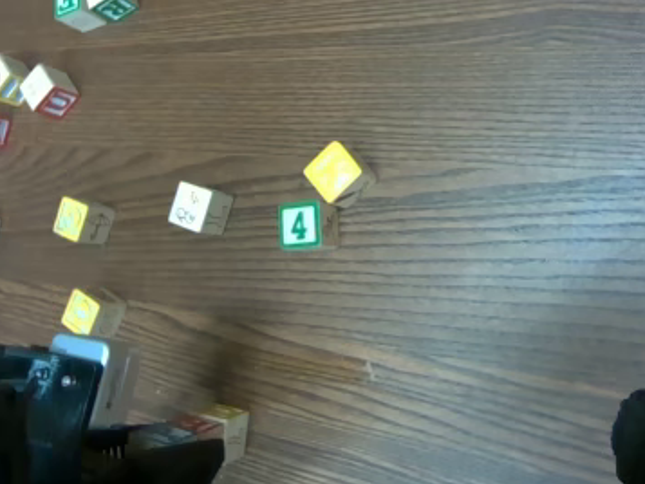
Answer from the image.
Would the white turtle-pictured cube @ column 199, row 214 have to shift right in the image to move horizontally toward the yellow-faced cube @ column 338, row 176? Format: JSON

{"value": "yes"}

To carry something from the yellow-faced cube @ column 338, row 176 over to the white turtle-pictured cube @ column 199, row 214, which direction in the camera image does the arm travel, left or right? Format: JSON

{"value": "left"}

